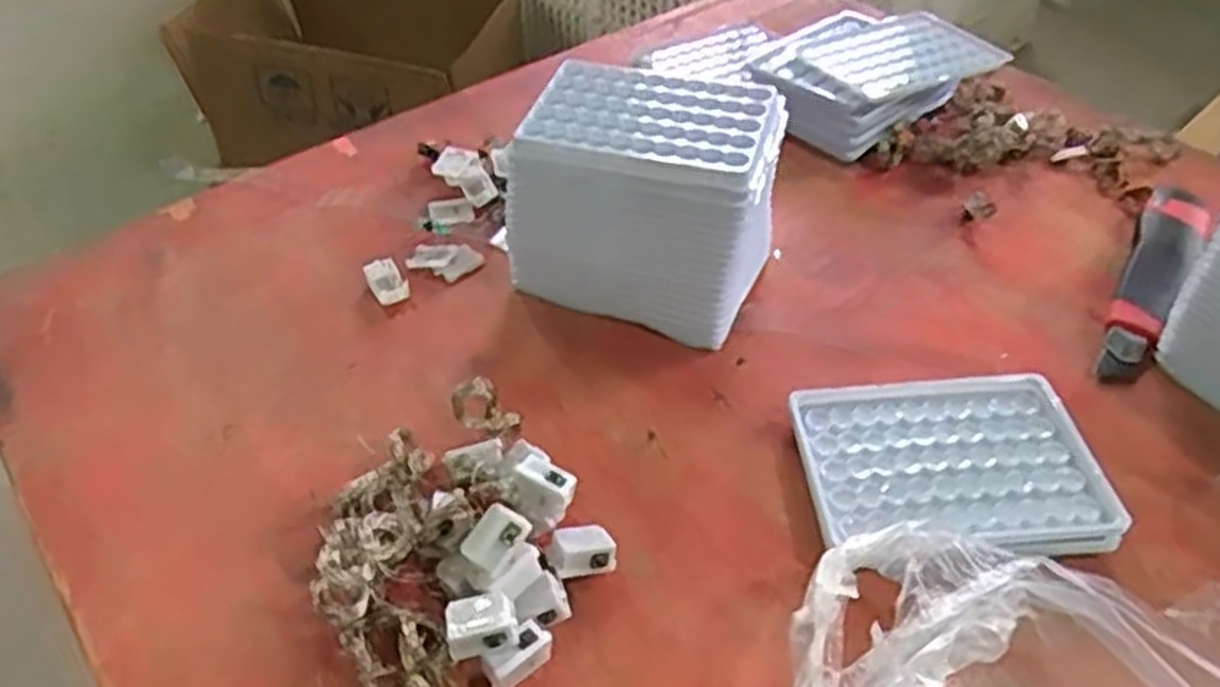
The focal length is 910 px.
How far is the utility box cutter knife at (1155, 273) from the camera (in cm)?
53.1
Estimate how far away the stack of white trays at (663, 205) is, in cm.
50.7
